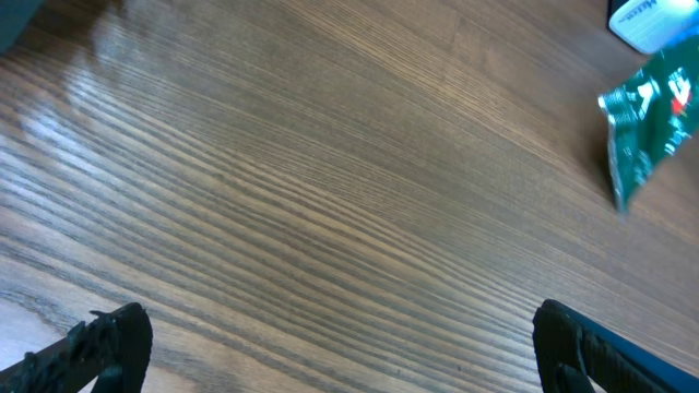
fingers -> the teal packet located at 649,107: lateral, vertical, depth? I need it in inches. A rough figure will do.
right by 11 inches; up by 0 inches; forward by 11 inches

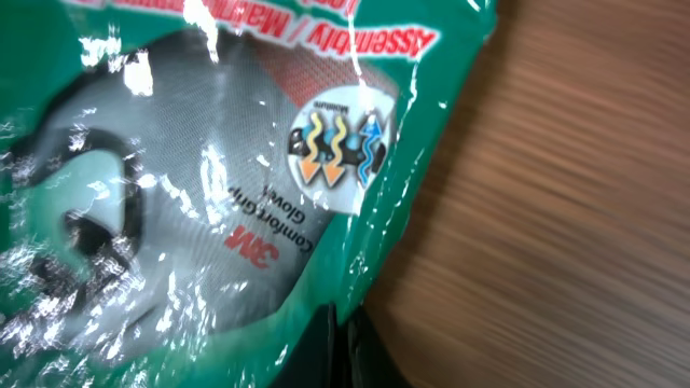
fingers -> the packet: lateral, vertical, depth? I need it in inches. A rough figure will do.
left by 1 inch; up by 2 inches; forward by 1 inch

